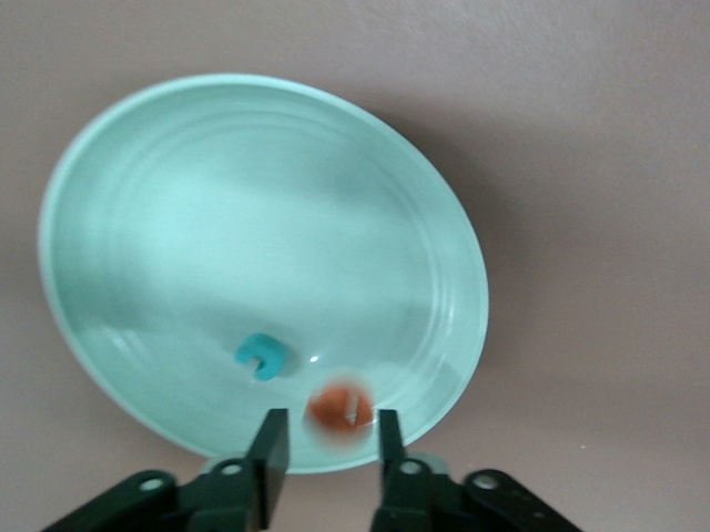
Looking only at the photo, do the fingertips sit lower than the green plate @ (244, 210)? yes
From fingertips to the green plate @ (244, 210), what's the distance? 104 mm
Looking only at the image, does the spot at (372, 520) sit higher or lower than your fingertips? lower
